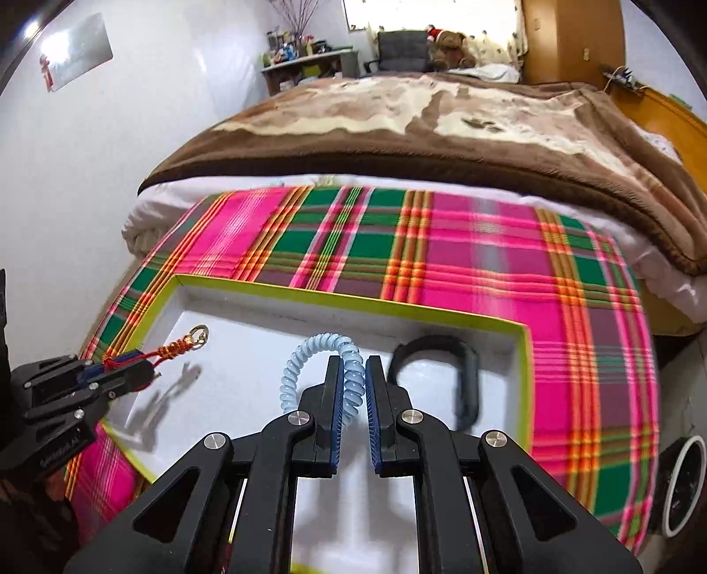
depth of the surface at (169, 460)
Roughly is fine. Looks like 13 cm.
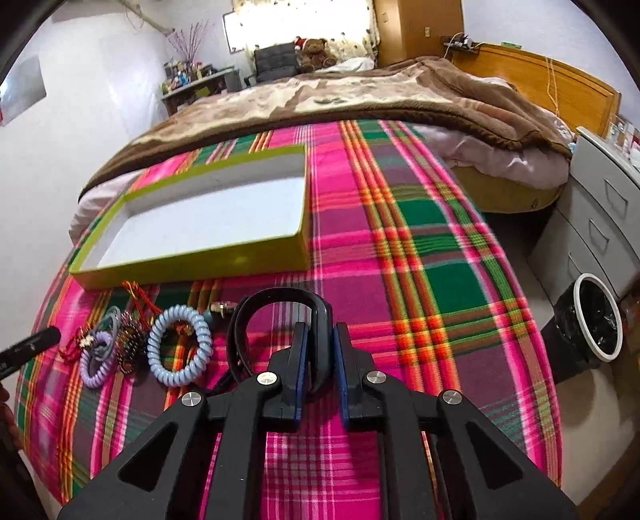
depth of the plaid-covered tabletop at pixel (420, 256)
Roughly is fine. Looks like 16 cm.
